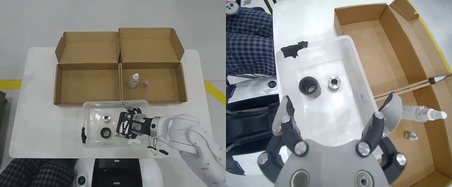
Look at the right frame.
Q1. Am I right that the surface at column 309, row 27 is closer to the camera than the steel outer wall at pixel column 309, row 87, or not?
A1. No.

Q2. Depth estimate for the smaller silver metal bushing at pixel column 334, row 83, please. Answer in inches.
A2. 9.8 in.

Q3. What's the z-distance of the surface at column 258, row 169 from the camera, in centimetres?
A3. 42.7 cm.

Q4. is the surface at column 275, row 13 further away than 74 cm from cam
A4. No.

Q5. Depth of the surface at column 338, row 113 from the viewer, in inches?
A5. 10.7 in.

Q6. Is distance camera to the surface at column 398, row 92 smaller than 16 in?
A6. Yes.

